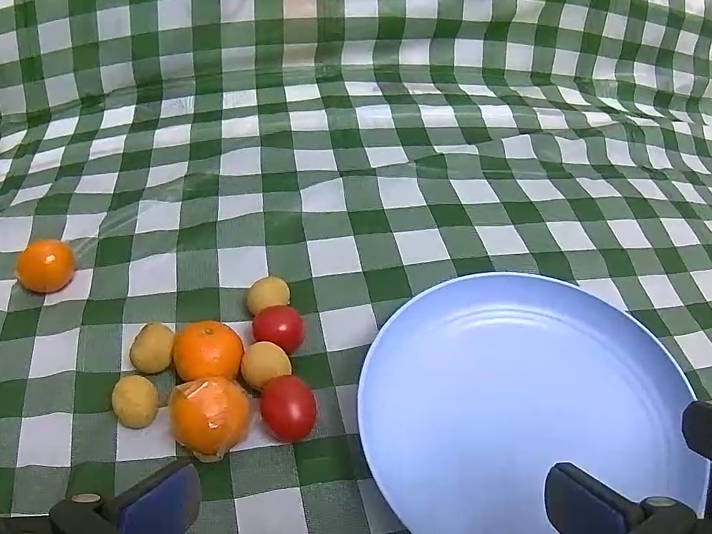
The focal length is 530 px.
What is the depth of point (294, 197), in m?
0.377
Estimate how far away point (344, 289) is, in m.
0.335
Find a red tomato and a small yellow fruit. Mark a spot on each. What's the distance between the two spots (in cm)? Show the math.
Red tomato: pixel (289, 411), depth: about 25.1 cm
Small yellow fruit: pixel (133, 395), depth: about 24.9 cm
Offset across the image: about 8.1 cm
Depth offset = 25.1 - 24.9 = 0.2 cm
Distance = sqrt(offset across the image^2 + depth offset^2) = sqrt(8.1^2 + 0.2^2) = 8.1 cm
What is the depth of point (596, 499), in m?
0.103
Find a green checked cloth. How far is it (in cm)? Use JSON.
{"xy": [360, 81], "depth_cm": 49.3}
